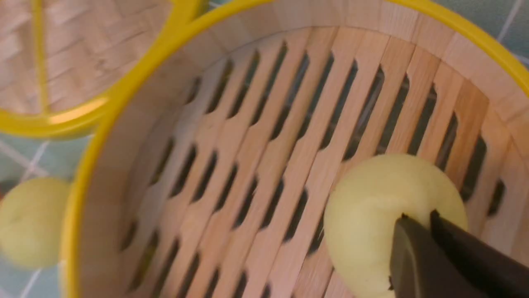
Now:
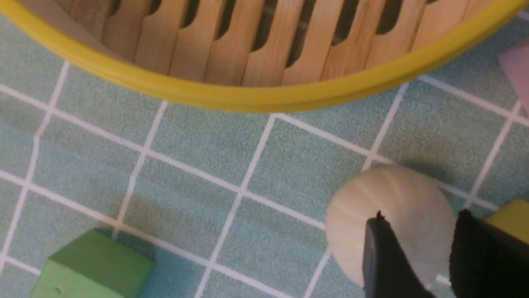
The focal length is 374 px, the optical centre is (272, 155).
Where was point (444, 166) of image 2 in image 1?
out of view
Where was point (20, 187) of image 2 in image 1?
out of view
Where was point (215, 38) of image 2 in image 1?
out of view
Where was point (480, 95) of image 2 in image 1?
out of view
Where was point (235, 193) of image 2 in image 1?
out of view
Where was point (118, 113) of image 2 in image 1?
out of view
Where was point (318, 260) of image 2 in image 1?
out of view
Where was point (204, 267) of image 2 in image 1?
out of view
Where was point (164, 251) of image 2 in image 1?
out of view
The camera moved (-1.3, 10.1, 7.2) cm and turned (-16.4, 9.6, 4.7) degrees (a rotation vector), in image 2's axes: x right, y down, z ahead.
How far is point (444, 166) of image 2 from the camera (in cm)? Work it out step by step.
In image 1: out of view, so can't triangulate
Depth by eye ≈ 16.9 cm
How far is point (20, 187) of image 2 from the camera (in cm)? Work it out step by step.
In image 1: out of view, so can't triangulate
Depth by eye ≈ 18.2 cm
